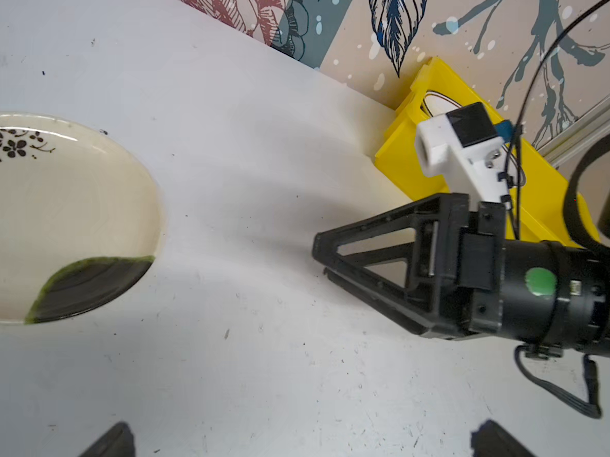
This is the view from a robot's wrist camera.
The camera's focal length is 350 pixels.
From the viewpoint of this photo, the plate at (8, 221) is 23cm away.
For the fingers to line up with the plate at (8, 221), the hand should shift 19cm to the left.
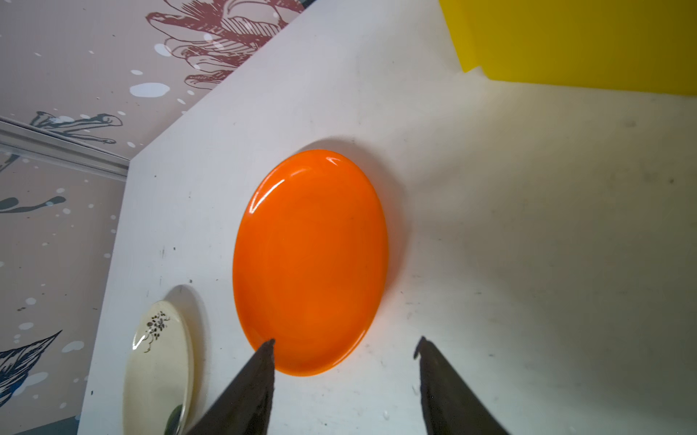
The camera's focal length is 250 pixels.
From the viewpoint of this photo, the orange plate at (310, 248) is 19cm away.
For the fingers to line up with the orange plate at (310, 248), the hand should shift 3cm to the left.
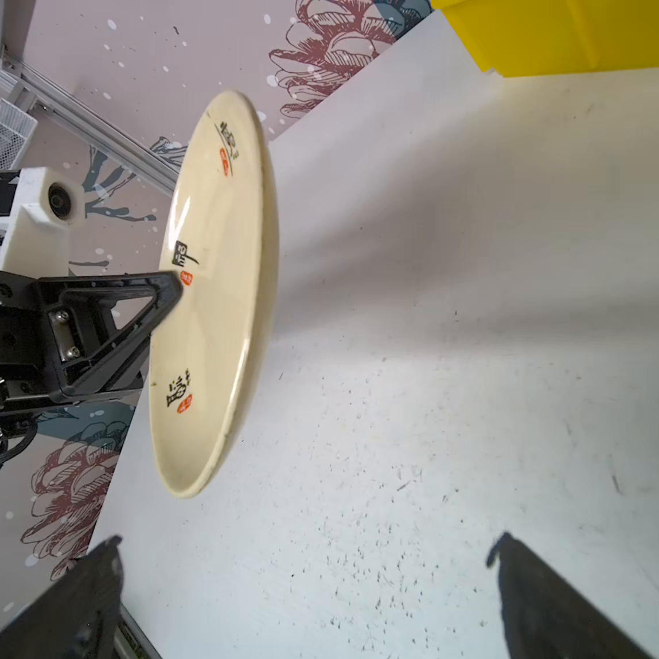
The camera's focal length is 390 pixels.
From the viewpoint of this photo, the yellow bin at (521, 36) is 28cm away.
For the fingers to line up with the yellow bin at (521, 36), the hand should shift 15cm to the right.
